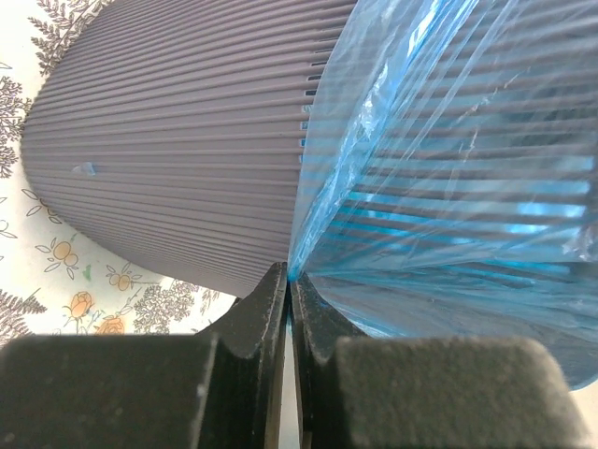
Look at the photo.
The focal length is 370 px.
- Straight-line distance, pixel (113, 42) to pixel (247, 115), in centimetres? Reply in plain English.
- The direct distance between pixel (113, 42) and pixel (247, 115) works out to 11.1 centimetres.
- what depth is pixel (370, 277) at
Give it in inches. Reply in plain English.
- Pixel (370, 277) has a depth from the camera of 5.0 inches.
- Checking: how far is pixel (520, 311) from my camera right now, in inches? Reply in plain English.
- In this image, the depth of pixel (520, 311) is roughly 4.3 inches.
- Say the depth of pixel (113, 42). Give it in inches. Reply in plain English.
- The range from the camera to pixel (113, 42) is 7.8 inches.
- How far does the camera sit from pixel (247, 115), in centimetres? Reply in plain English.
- Relative to the camera, pixel (247, 115) sits at a depth of 14.4 centimetres.
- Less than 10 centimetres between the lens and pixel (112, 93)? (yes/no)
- No
